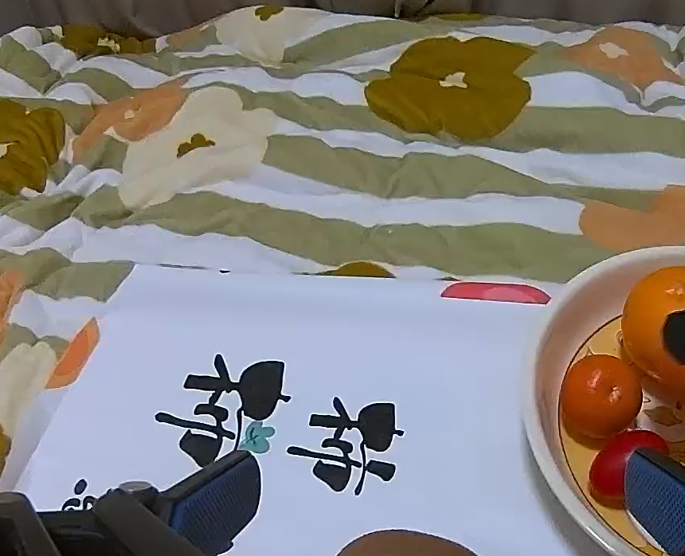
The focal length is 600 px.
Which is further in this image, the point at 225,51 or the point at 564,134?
the point at 225,51

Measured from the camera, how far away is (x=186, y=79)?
1.031 meters

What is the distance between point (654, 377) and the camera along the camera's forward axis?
253mm

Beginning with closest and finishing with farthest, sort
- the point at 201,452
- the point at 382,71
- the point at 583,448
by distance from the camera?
the point at 583,448
the point at 201,452
the point at 382,71

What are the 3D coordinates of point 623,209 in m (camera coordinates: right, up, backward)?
(0.327, 0.085, -0.642)

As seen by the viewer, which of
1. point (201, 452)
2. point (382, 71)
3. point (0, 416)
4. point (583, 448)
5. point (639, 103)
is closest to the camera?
point (583, 448)

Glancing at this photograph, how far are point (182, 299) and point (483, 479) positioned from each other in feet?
0.726

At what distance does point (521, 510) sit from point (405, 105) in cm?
73.0

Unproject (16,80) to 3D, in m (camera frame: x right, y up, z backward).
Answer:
(-0.696, 0.417, -1.063)

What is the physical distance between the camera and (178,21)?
4.555 ft

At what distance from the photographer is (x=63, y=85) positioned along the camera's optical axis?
1.089 meters

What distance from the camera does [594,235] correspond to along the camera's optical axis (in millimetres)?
610

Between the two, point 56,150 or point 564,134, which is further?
point 56,150

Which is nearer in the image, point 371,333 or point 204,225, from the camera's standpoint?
point 371,333

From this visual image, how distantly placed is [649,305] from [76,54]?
1322 mm

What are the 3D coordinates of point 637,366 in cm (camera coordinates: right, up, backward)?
(14.6, -4.3, -26.8)

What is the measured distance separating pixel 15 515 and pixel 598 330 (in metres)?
0.281

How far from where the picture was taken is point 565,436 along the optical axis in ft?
0.821

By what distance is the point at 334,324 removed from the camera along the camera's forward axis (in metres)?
0.339

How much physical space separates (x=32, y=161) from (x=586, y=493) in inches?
39.58

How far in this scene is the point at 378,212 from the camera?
727mm

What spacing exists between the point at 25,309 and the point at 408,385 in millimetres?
616

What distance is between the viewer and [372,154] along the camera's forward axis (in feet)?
2.629
